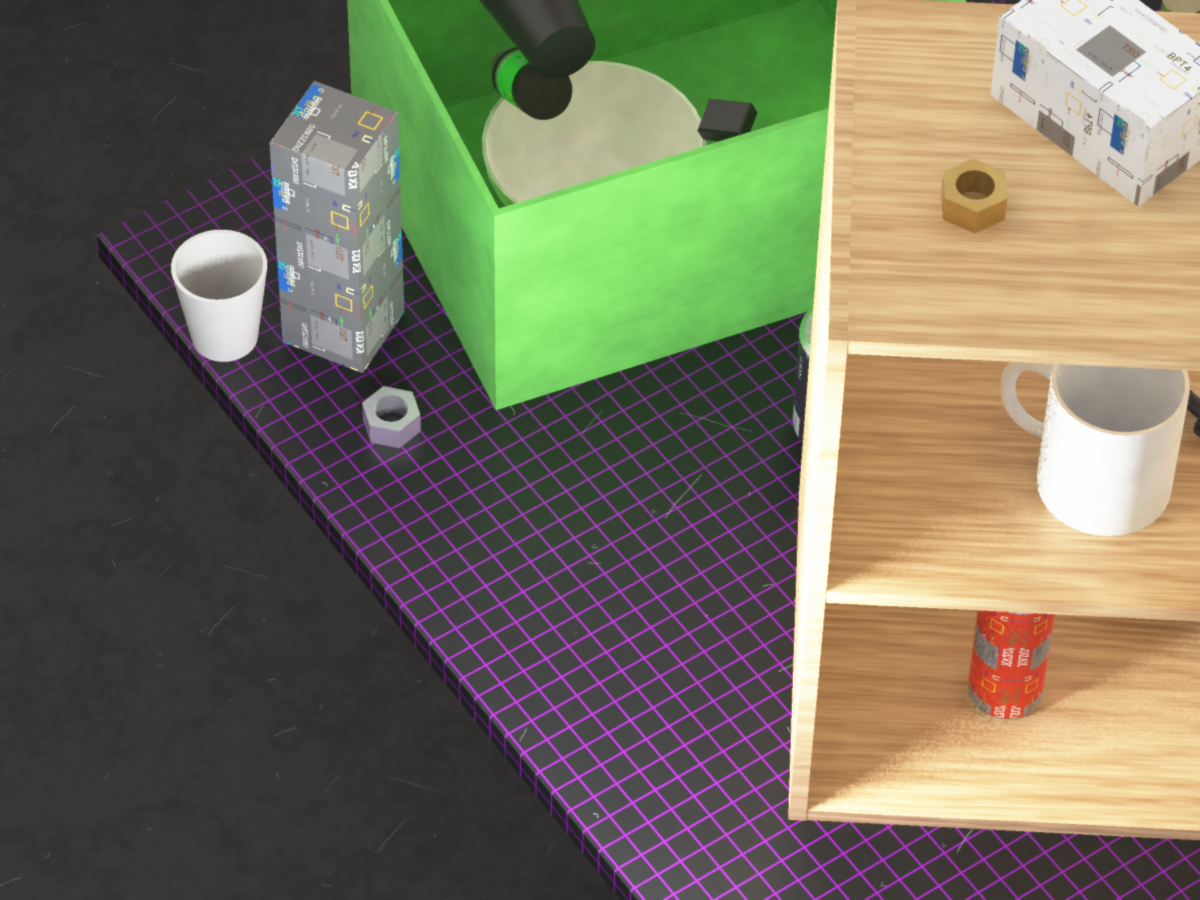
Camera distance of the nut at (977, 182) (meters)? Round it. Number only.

2.8

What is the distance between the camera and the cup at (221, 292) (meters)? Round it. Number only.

3.4

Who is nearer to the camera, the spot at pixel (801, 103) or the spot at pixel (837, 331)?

spot at pixel (837, 331)

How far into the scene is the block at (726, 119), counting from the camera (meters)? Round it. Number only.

3.5

